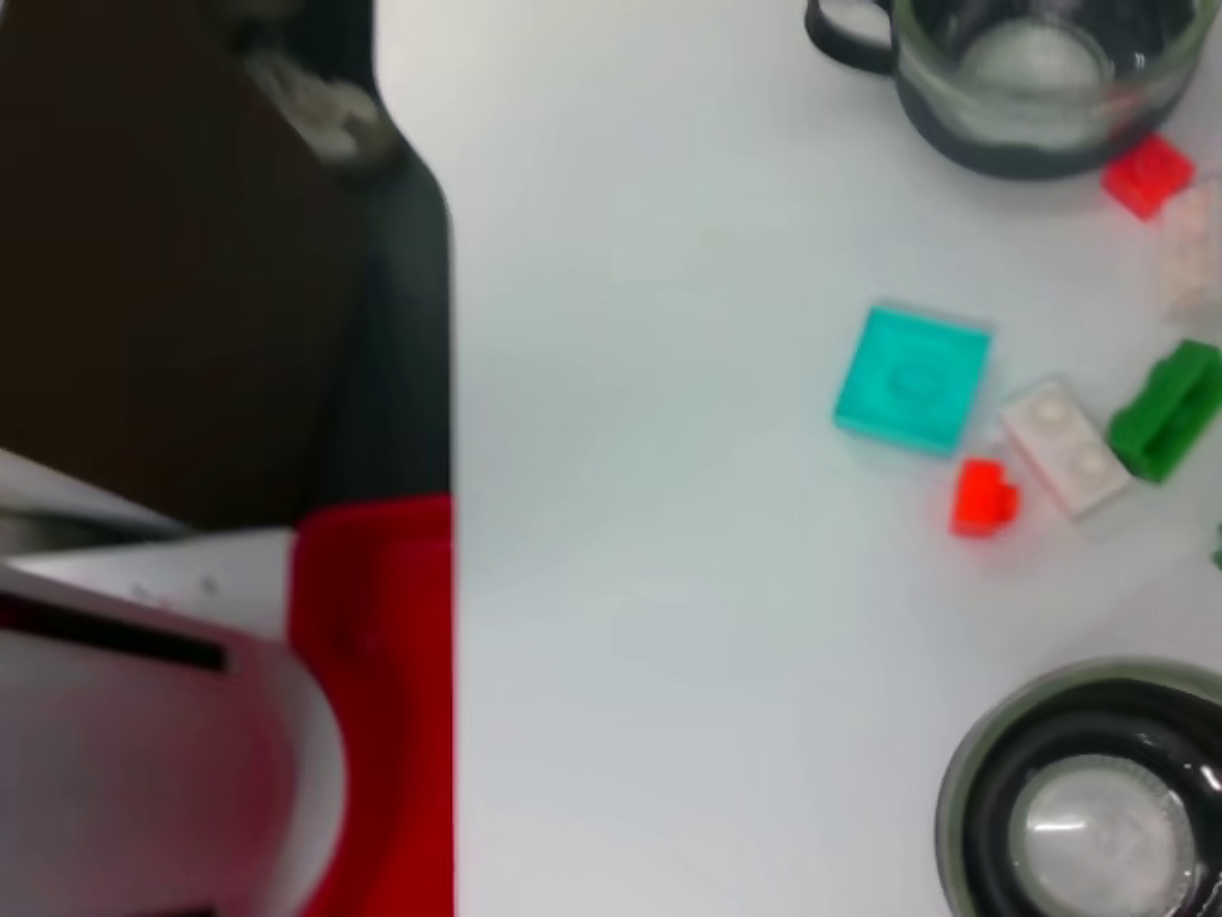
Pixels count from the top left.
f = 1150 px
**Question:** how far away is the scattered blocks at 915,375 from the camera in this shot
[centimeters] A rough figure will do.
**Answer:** 30 centimeters or so.

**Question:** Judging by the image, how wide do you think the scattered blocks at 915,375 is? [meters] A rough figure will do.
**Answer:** The scattered blocks at 915,375: about 0.03 meters.

